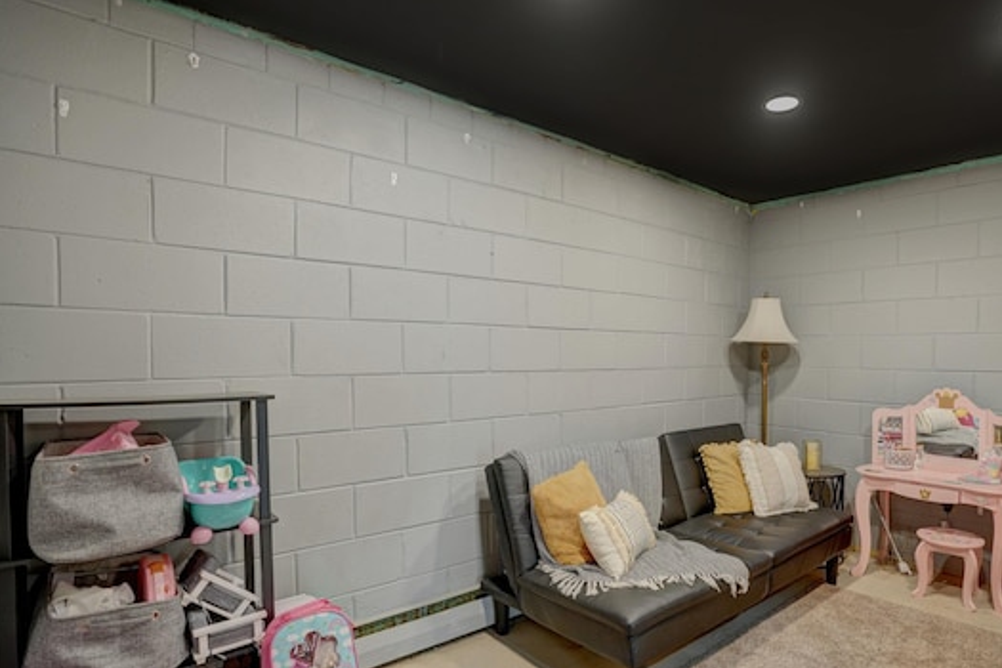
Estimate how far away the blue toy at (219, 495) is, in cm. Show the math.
Edges: (205, 458), (205, 544)
Real size ~ 24.8 cm
Apparent size = 544 - 458 = 86 px
Focal length ~ 580 px
Depth = focal length * real size / apparent size = 580 * 24.8 / 86 = 167.3 cm
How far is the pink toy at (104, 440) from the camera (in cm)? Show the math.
Edges: (70, 453), (137, 445)
Real size ~ 18.0 cm
Apparent size = sqrt((137 - 70)**2 + (453 - 445)**2) = 67 px
Depth = focal length * real size / apparent size = 580 * 18.0 / 67 = 155.8 cm
